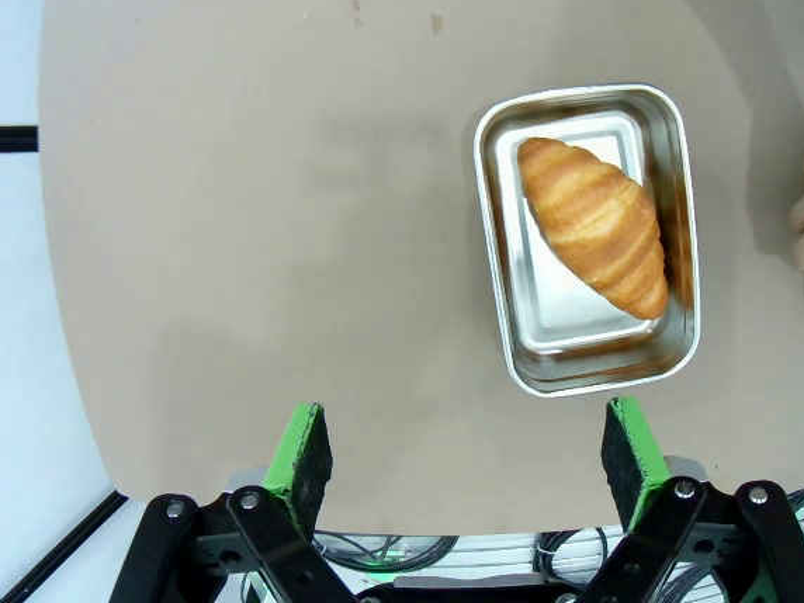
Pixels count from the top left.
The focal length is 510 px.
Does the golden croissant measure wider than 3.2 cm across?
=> Yes
